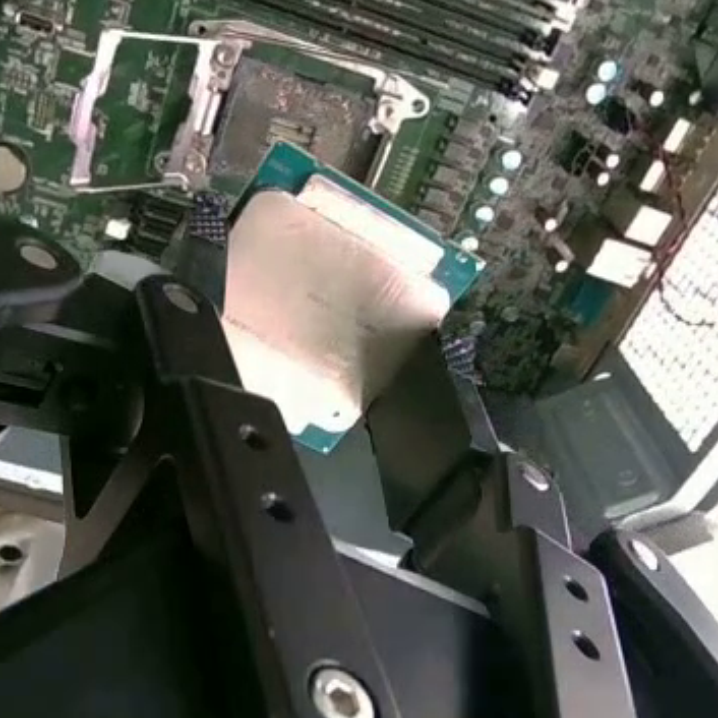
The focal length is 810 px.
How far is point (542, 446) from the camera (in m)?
0.341
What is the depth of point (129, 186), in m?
0.353
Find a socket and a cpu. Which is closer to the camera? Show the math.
Socket: at (300, 118), depth ≈ 33.6 cm
Cpu: at (322, 314), depth ≈ 14.7 cm
Compare the depths: 14.7 < 33.6
Closer to the camera: cpu
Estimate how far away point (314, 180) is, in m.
0.135
